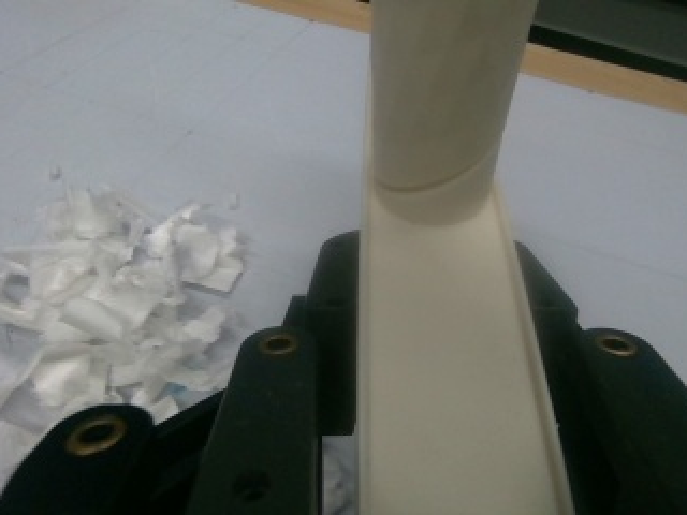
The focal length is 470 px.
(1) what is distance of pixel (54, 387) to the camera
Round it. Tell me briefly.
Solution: Measured from the camera, pixel (54, 387) is 15cm away.
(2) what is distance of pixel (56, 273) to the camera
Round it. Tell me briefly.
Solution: Measured from the camera, pixel (56, 273) is 18cm away.
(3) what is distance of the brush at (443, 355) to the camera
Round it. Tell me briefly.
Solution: Measured from the camera, the brush at (443, 355) is 7cm away.
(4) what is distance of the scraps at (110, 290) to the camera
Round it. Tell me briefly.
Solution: Measured from the camera, the scraps at (110, 290) is 18cm away.
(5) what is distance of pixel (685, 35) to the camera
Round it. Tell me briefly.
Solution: Measured from the camera, pixel (685, 35) is 124cm away.
